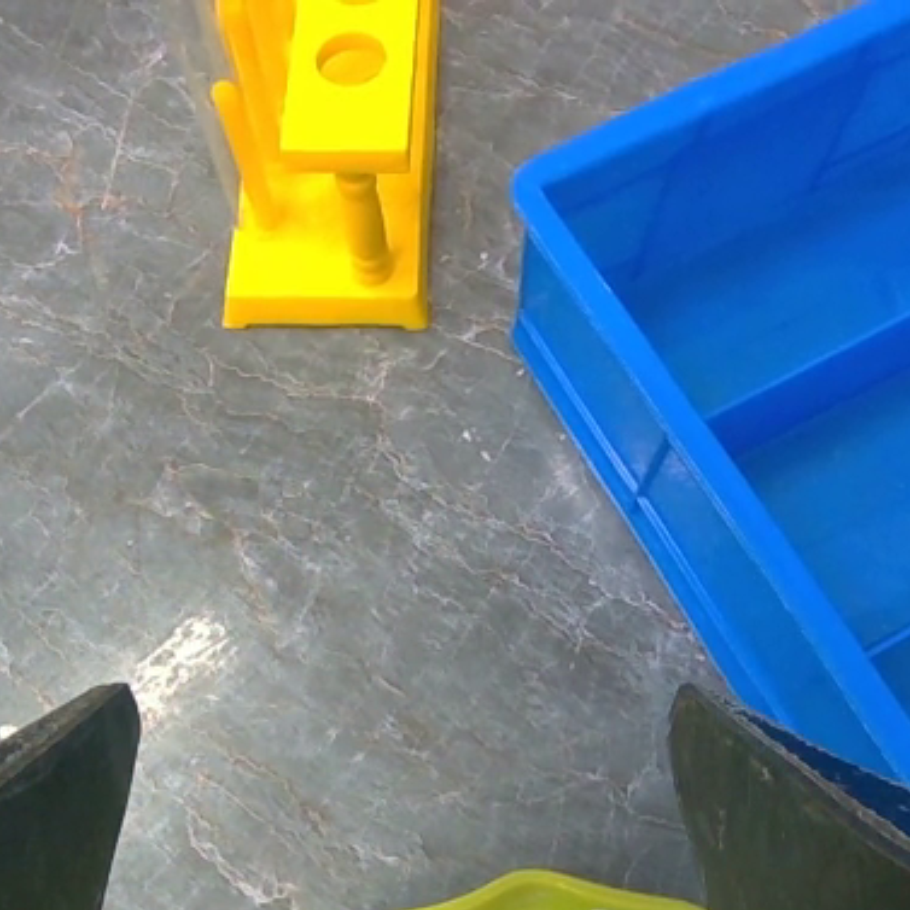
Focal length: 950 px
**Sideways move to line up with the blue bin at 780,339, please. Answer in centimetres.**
right: 14.2

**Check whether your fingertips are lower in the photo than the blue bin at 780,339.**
yes

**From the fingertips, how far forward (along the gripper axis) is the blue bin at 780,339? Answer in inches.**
8.6

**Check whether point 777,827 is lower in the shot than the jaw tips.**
yes

